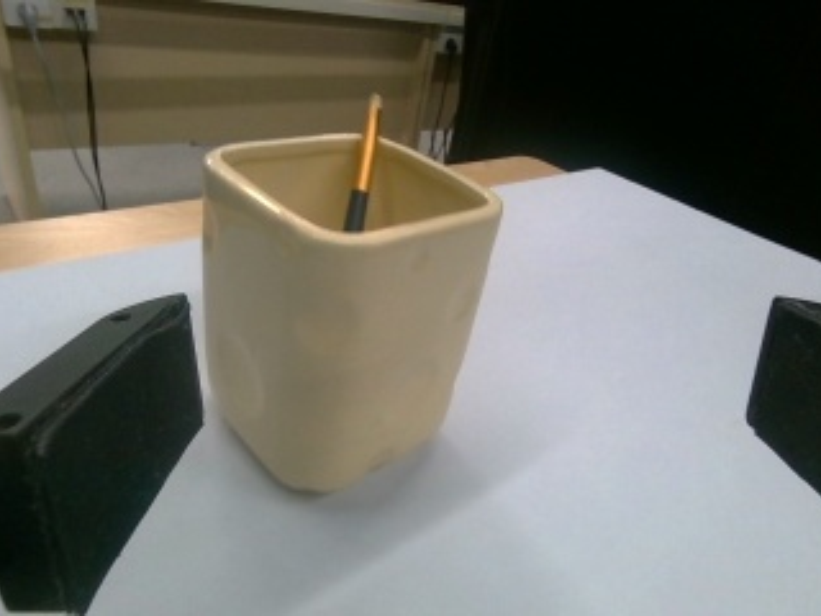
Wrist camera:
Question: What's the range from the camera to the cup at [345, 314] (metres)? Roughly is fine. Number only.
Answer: 0.16

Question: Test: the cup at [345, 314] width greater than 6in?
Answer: no

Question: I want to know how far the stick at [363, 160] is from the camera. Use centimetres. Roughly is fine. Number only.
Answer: 22

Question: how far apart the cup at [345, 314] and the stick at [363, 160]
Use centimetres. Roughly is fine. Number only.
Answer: 9

